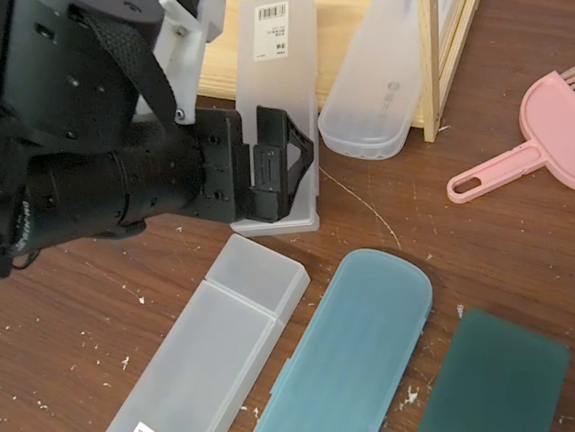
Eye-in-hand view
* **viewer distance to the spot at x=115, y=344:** 38.7 centimeters
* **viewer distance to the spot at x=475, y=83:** 40.9 centimeters
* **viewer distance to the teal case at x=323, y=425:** 28.3 centimeters
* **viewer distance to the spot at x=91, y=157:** 23.7 centimeters
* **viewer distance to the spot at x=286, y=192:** 30.4 centimeters
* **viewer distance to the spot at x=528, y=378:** 24.9 centimeters
